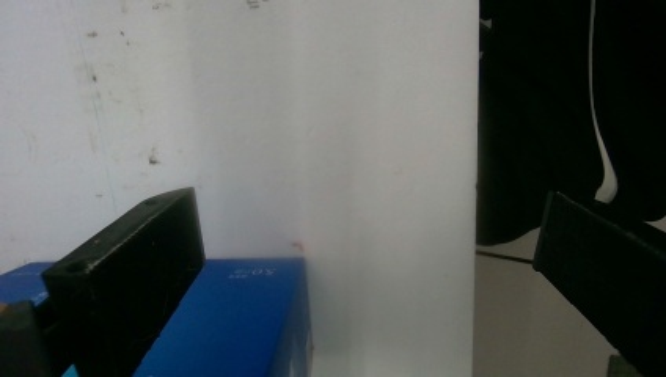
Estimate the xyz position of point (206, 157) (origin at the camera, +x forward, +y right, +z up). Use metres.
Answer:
(0.269, -0.099, 0.024)

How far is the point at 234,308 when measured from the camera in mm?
209

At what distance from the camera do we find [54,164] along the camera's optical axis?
0.277m

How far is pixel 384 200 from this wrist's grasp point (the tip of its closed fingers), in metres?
0.159

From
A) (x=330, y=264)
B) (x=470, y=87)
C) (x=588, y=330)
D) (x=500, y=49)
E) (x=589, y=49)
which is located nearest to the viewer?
(x=470, y=87)

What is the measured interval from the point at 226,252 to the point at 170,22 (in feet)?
0.599

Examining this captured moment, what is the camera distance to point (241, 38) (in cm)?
25.0

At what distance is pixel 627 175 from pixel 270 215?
0.340 m

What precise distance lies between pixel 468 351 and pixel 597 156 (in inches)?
8.74

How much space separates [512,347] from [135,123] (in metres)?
1.141

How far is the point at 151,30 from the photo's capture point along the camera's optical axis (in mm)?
252

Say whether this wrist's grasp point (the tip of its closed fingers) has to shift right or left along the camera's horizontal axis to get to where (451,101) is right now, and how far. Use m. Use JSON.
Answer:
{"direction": "right", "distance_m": 0.078}

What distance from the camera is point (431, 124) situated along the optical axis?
255mm

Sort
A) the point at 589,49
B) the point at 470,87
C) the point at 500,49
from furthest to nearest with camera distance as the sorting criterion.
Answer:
the point at 500,49 > the point at 589,49 > the point at 470,87

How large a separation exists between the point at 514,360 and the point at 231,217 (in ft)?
3.573

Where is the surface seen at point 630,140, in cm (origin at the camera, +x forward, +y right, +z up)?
(31.1, 27.6, 4.4)

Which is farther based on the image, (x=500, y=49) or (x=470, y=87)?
(x=500, y=49)

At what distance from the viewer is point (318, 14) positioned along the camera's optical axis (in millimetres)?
244

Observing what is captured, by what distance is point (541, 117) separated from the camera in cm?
33.6

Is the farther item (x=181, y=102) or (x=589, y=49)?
(x=589, y=49)

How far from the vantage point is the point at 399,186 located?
26.6 cm

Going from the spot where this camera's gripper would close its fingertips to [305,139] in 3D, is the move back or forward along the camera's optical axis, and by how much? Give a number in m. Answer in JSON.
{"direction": "forward", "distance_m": 0.150}

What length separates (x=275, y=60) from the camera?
0.252 m

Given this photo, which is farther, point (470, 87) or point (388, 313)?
point (388, 313)

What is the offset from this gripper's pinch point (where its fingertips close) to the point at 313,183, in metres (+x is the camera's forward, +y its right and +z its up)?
(0.157, -0.025, 0.011)

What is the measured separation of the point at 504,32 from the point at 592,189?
0.182 m

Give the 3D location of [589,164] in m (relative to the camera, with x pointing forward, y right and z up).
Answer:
(0.326, 0.250, 0.023)
